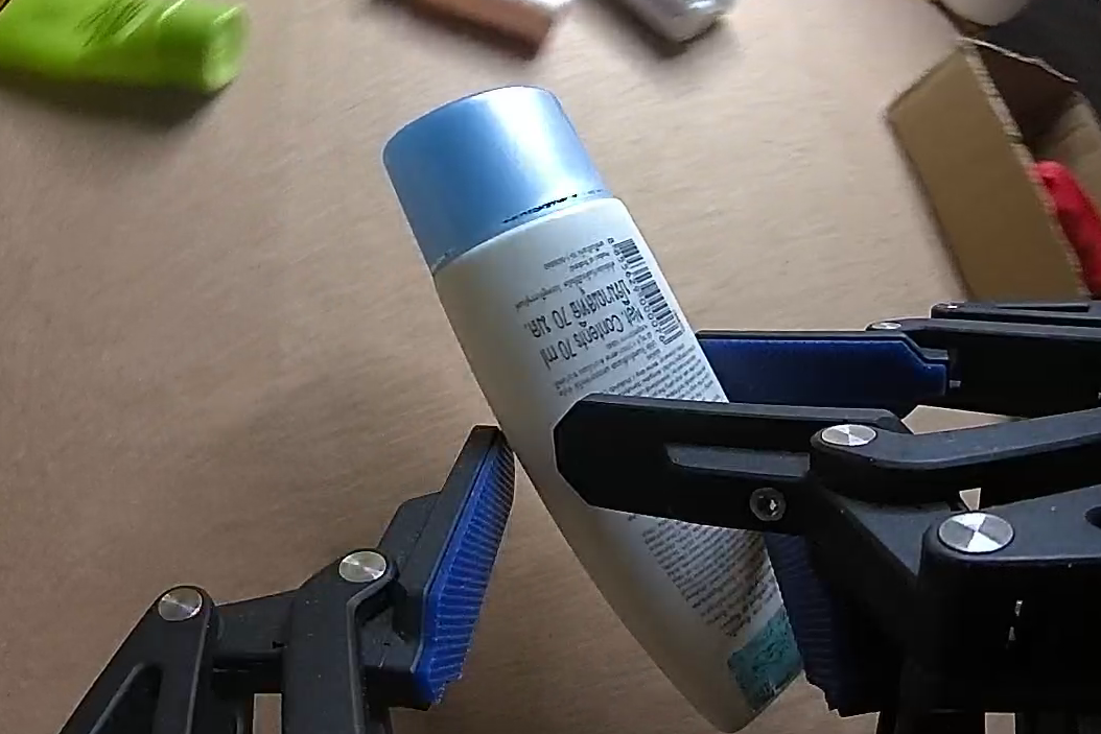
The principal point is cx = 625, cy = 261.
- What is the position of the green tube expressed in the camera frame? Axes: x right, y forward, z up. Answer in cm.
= -16.9, 14.7, 8.4
